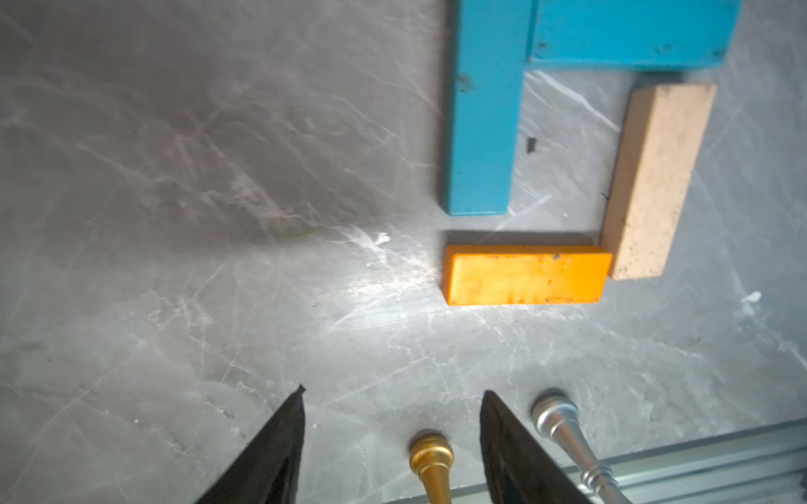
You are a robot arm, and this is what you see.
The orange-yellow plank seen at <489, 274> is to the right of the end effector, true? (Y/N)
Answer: Y
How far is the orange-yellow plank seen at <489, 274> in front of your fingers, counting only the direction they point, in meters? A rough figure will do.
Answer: Around 0.06 m forward.
